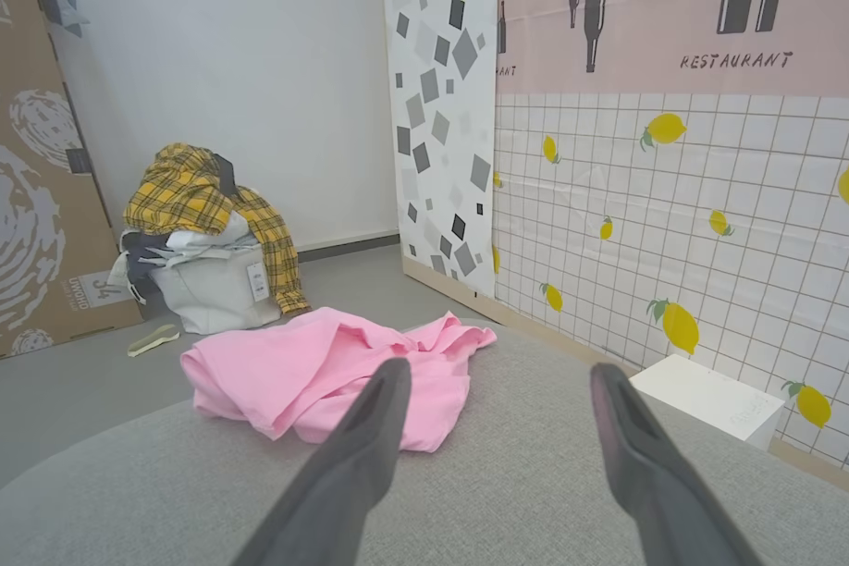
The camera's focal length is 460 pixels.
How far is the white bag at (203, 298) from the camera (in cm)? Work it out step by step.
Real size ≈ 29.6 cm
Edges: (169, 307), (266, 282)
Size in pixels = √((266 - 169)² + (307 - 282)²) = 100 px
Depth = focal length × real size / size in pixels = 460 × 29.6 / 100 = 136.2 cm
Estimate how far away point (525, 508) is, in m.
0.290
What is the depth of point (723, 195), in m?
0.762
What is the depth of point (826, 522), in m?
0.284
